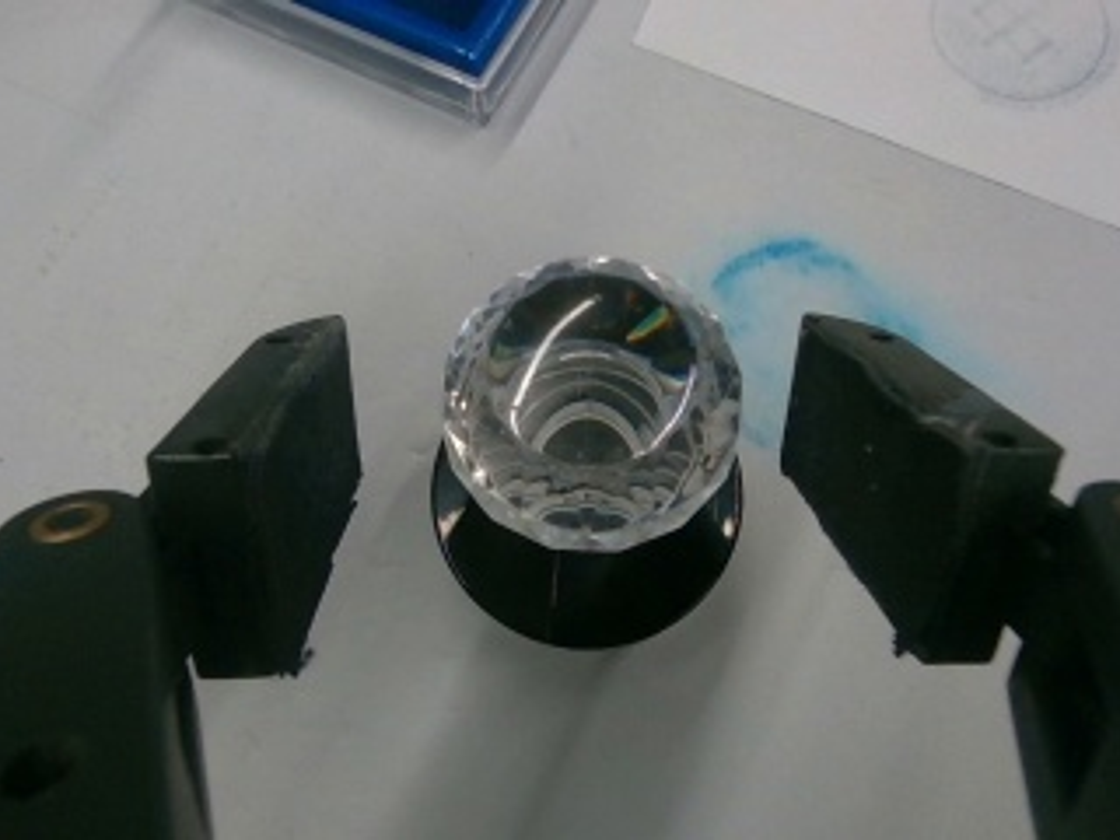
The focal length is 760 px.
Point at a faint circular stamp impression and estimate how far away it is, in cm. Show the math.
Location: (1020, 40)
Edges: (939, 50), (1107, 50)
Apparent size = 1107 − 939 = 168 px
Physical size ≈ 3.8 cm
Distance from the camera = focal length × physical size / apparent size = 760 × 3.8 / 168 = 17.2 cm
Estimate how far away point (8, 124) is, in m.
0.178
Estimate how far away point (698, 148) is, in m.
0.171
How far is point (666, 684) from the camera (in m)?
0.141
